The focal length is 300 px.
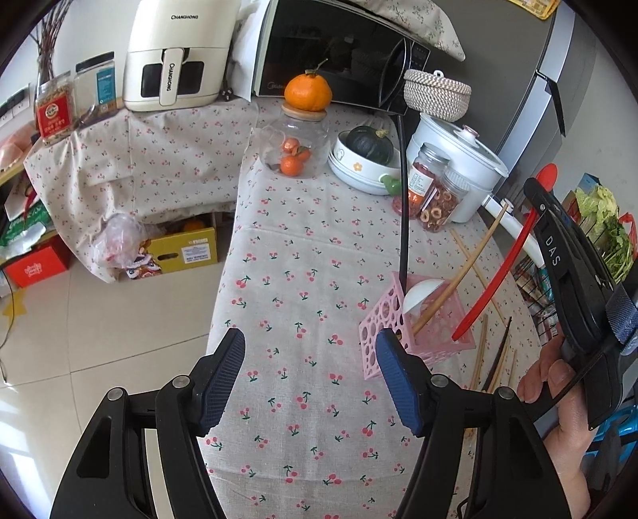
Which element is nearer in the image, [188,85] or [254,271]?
[254,271]

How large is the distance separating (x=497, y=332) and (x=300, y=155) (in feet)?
1.661

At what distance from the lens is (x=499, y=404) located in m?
0.050

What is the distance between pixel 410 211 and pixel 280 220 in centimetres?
25.4

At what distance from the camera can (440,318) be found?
0.752 ft

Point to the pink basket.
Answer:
(383,323)

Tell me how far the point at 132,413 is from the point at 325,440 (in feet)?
0.659

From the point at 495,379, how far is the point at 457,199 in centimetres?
31.5

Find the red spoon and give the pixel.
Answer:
(501,268)

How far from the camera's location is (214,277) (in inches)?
24.96

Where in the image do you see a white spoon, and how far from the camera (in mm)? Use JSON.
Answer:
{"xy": [419, 296], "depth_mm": 164}

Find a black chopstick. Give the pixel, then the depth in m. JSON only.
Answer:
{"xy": [403, 208], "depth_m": 0.181}

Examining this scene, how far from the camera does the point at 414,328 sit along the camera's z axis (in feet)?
0.736

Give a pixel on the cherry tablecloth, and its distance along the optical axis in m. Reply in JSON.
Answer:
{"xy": [295, 248], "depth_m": 0.335}

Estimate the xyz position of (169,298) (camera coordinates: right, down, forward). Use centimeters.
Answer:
(-37.4, 7.4, 56.7)

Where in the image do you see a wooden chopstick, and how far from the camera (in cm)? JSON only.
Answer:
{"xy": [459, 276], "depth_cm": 21.1}

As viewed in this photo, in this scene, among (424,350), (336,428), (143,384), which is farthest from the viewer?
(143,384)

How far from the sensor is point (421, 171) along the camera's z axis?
14.86 inches

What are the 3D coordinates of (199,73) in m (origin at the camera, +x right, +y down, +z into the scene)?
(-0.228, -0.398, 0.339)

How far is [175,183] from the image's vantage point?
1.548 feet

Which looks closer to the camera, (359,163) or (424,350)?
(424,350)

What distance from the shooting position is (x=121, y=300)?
515 millimetres

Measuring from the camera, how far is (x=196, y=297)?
0.590 meters
